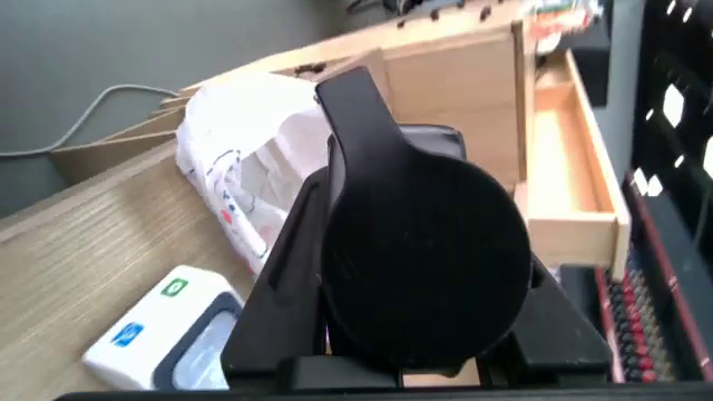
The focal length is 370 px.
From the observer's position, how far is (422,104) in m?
0.750

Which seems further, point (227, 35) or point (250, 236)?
point (227, 35)

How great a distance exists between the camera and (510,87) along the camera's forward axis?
26.51 inches

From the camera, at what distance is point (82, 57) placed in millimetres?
880

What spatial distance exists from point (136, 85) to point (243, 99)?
2.821 feet

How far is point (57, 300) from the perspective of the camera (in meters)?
0.237

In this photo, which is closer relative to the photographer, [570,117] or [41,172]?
[41,172]

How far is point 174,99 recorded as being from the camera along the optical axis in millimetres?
1020

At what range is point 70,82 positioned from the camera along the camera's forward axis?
855mm

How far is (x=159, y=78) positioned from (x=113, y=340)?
1.010 m

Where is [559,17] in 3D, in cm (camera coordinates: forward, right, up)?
(122.2, 70.2, 62.2)

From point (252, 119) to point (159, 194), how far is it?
0.328 feet

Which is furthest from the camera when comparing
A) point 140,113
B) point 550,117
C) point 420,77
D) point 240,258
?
point 550,117

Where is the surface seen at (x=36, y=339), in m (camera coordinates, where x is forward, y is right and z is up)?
(0.227, -0.202, -0.089)

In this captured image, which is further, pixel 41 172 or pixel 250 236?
pixel 41 172

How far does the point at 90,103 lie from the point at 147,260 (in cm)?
82.6

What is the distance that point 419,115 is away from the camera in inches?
30.08

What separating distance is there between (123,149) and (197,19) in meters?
0.686

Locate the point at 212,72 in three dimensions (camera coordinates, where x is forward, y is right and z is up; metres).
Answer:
(1.234, -0.488, 0.433)

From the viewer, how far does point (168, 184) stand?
31.0cm

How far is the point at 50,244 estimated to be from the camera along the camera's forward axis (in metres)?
0.234

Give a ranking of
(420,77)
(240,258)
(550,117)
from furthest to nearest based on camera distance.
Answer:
1. (550,117)
2. (420,77)
3. (240,258)

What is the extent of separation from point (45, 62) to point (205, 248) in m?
0.813
